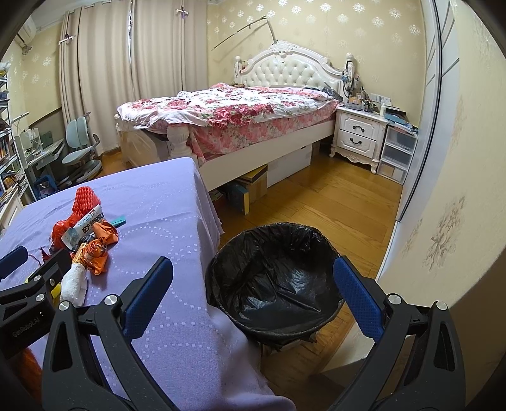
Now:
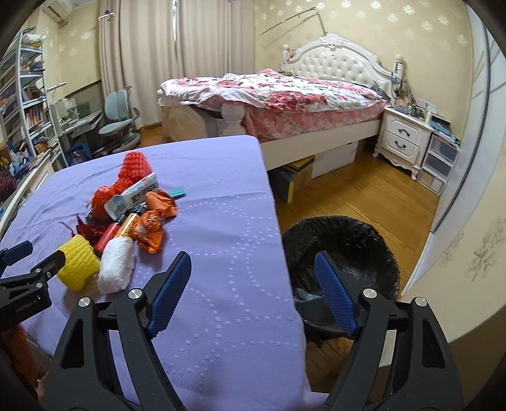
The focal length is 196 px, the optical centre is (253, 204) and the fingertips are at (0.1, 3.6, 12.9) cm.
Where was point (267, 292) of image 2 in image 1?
[184, 302]
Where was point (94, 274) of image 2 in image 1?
[59, 295]
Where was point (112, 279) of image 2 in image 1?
[69, 298]
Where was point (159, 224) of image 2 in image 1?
[101, 251]
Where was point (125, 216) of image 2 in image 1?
[78, 245]
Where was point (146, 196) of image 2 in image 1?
[93, 226]
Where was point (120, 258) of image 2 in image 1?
[74, 280]
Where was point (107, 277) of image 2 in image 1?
[65, 296]
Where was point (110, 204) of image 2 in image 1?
[66, 236]
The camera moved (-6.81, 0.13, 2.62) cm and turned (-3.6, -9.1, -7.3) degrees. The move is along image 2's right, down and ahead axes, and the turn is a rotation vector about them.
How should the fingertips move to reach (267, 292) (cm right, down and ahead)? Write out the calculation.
Same point in image 1: (184, 302)
Lens distortion: too large to triangulate
Depth ≈ 16.8 cm
Right of the camera ≈ 1.3 cm
Down from the camera ≈ 8.2 cm
From the fingertips = (right, down, depth) − fingertips = (1.3, 8.2, 16.8) − (0.1, 3.6, 12.9) = (1.2, 4.6, 3.9) cm
Between the fingers? no
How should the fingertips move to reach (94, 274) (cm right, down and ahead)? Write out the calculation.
Same point in image 1: (59, 295)
Lens distortion: too large to triangulate
Depth ≈ 15.8 cm
Right of the camera ≈ -18.4 cm
Down from the camera ≈ 8.1 cm
From the fingertips = (right, down, depth) − fingertips = (-18.4, 8.1, 15.8) − (0.1, 3.6, 12.9) = (-18.5, 4.5, 2.9) cm
Between the fingers? no
